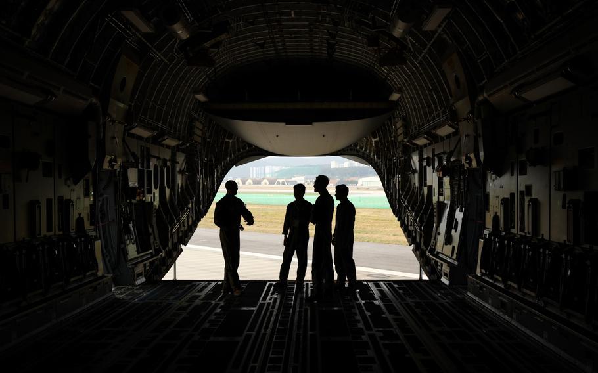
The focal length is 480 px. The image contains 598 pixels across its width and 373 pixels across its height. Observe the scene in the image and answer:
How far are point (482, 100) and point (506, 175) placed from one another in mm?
1257

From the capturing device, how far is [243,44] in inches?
452

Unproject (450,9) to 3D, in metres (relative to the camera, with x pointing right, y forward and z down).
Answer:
(2.13, 6.67, -2.49)

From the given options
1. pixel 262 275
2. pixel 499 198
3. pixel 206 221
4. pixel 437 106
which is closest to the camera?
pixel 499 198

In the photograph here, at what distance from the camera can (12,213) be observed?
598 cm

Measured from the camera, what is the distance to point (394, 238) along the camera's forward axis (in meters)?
40.1

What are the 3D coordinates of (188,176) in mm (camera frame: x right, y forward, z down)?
(-3338, 14328, -307)

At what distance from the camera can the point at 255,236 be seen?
40.7 meters

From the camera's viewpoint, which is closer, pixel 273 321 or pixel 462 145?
pixel 273 321

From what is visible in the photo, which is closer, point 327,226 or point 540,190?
point 540,190

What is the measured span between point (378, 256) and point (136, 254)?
21018mm

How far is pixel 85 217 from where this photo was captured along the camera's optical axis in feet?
26.1

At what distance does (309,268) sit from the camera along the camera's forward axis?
79.1ft

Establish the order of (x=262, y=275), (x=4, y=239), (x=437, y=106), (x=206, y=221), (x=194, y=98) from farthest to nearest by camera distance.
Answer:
1. (x=206, y=221)
2. (x=262, y=275)
3. (x=194, y=98)
4. (x=437, y=106)
5. (x=4, y=239)

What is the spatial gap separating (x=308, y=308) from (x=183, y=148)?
7.60 m

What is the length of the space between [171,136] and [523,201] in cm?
814

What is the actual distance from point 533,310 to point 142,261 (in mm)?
7104

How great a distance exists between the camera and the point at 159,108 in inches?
439

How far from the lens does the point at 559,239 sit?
18.6 feet

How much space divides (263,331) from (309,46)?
8.00m

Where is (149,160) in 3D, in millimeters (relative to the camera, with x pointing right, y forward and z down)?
(-3379, 10742, -587)

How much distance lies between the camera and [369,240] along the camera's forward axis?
3909 centimetres

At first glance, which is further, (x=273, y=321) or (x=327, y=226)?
(x=327, y=226)
